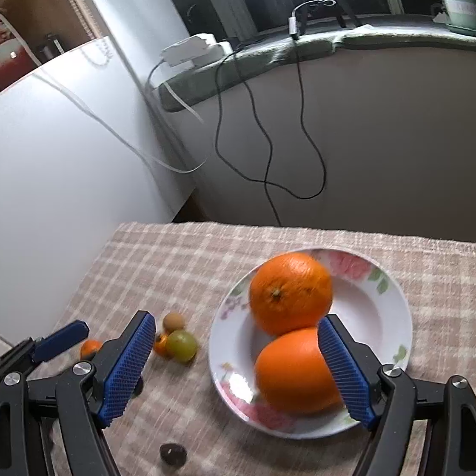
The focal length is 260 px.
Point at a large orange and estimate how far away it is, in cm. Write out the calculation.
Location: (290, 289)
Edge pixels: (249, 303), (331, 281)
Span in pixels = √((331 − 249)² + (303 − 281)²) = 85 px
True span ≈ 7.1 cm
Depth = focal length × true span / span in pixels = 260 × 7.1 / 85 = 21.7 cm
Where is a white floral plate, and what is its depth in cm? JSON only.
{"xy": [371, 302], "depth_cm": 21.2}
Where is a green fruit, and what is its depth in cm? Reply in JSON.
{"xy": [181, 344], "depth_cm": 25.3}
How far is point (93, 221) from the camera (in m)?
0.50
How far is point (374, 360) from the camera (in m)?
0.08
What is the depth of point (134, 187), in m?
0.59
